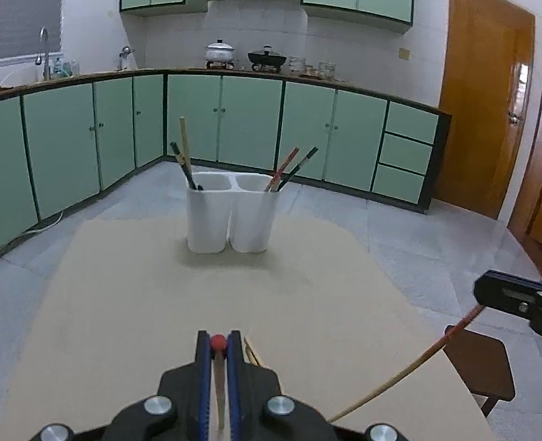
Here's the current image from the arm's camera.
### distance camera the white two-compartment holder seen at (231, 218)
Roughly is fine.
55 centimeters

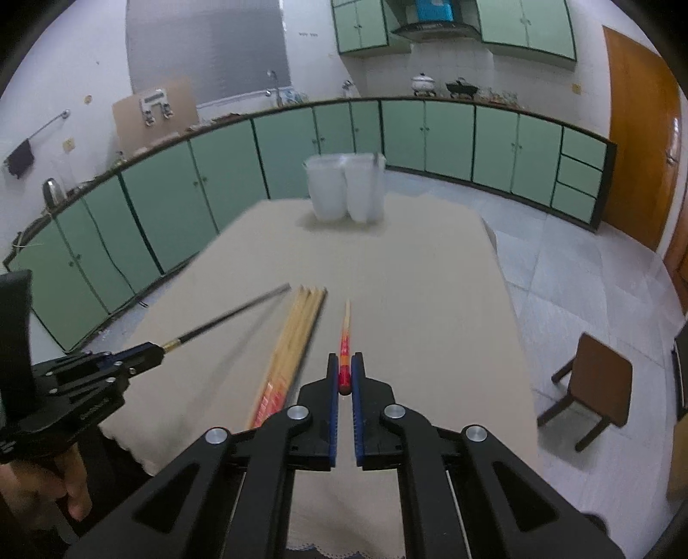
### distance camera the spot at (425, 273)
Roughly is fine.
38 centimeters

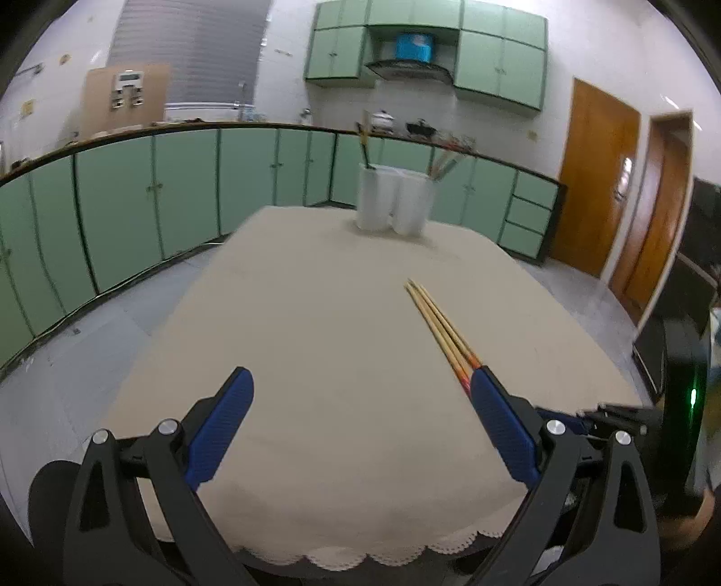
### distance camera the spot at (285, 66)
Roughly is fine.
194 centimeters

